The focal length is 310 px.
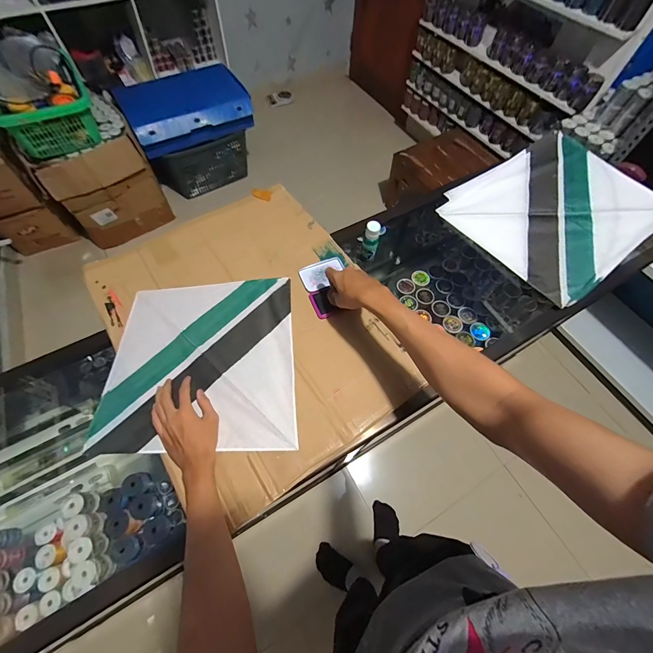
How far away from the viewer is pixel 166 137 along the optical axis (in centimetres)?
165.3

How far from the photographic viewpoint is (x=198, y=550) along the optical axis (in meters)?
0.392

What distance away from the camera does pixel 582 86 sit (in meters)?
1.300

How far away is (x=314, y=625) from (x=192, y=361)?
3.795 ft

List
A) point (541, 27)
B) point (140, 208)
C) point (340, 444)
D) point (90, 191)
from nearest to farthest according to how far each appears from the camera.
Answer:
point (340, 444) < point (541, 27) < point (90, 191) < point (140, 208)

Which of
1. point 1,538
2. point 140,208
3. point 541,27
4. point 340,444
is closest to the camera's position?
point 340,444

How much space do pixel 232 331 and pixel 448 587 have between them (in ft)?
1.764

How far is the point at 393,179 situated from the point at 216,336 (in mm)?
1649

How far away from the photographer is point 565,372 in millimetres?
1648

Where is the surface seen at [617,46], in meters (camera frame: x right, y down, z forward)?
(1.106, -1.062, 1.190)

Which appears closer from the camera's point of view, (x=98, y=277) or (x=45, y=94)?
(x=98, y=277)

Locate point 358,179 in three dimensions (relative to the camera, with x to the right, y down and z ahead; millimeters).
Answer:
(231, -1065, 2271)

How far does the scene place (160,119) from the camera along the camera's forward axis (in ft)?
5.258

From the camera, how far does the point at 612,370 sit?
1668mm

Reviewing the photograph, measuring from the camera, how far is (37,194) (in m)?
1.672

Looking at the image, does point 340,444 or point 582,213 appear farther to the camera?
point 582,213

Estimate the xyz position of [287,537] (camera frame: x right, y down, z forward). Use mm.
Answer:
(-153, 836, 1240)

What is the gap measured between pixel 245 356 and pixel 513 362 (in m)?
1.620

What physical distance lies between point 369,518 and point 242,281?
1144 millimetres

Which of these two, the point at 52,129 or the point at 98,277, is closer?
the point at 98,277

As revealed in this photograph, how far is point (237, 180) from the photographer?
2215 mm

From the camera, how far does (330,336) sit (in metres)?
0.626

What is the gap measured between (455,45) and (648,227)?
1.650 meters
